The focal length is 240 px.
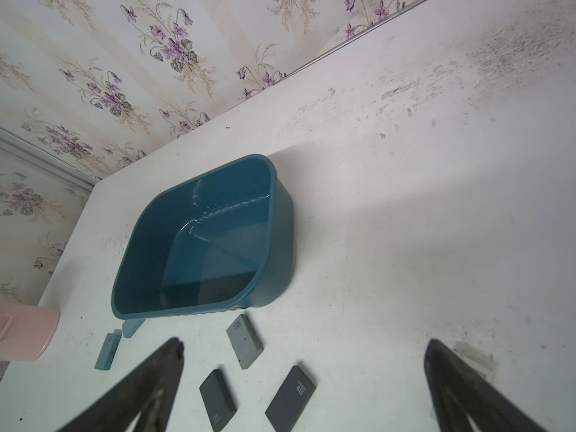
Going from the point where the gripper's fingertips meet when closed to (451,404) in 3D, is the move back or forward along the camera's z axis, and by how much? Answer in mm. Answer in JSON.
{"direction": "back", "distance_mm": 17}

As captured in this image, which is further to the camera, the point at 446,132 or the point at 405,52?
the point at 405,52

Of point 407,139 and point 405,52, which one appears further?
point 405,52

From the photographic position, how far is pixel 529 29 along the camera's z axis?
248 millimetres

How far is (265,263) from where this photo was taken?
0.21 meters

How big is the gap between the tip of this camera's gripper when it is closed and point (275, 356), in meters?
0.17

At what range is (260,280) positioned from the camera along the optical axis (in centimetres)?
21.3

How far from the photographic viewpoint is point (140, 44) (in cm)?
47.4

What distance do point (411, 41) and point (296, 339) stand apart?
39.1cm

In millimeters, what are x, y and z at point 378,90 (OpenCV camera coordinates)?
(124, -159, 323)

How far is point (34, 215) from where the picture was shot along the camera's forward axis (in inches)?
26.56

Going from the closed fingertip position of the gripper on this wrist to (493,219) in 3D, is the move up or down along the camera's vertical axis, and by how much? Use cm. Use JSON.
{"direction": "up", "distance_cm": 4.8}

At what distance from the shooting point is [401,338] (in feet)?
0.64

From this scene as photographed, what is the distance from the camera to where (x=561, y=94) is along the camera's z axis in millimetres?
206

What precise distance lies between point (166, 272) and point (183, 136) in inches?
13.15

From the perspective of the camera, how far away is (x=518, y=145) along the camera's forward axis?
207 mm

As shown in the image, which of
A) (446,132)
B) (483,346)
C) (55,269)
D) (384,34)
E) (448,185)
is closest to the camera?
(483,346)

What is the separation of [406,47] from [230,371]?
44.5cm

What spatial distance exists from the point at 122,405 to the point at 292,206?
0.24m

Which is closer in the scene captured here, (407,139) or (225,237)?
(407,139)

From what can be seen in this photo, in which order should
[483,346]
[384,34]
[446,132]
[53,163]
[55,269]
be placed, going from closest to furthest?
[483,346] → [446,132] → [384,34] → [55,269] → [53,163]

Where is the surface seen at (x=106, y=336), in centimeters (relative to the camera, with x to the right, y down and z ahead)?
(-27.8, 17.3, 38.7)

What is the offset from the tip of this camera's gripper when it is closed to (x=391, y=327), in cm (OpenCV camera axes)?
(8.2, 3.7, 10.5)

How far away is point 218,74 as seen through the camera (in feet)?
1.66

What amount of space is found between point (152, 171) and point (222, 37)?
318mm

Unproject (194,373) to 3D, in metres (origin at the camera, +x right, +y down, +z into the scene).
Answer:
(-0.107, 0.170, 0.285)
